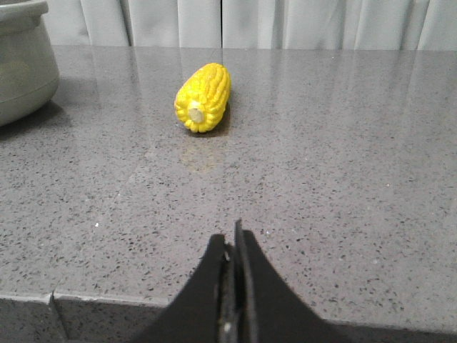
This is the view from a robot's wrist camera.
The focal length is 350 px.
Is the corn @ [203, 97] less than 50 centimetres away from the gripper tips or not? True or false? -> true
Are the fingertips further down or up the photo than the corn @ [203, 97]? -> down
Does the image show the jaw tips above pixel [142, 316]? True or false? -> true
